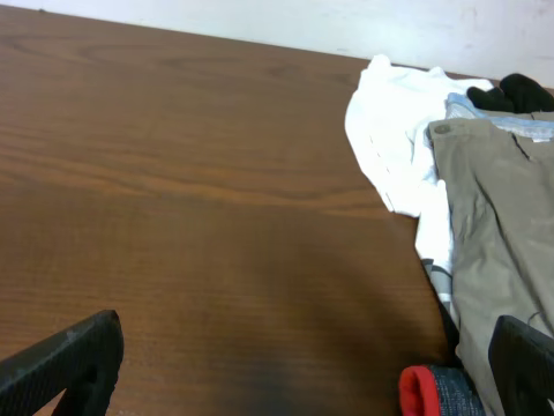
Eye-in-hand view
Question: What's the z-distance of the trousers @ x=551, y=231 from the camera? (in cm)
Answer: 26

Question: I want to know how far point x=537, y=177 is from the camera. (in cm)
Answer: 32

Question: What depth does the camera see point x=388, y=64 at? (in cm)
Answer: 55

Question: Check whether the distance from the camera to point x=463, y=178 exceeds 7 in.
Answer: Yes.

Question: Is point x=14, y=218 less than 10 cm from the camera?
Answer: No.

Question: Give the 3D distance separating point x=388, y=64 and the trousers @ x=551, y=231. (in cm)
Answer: 37

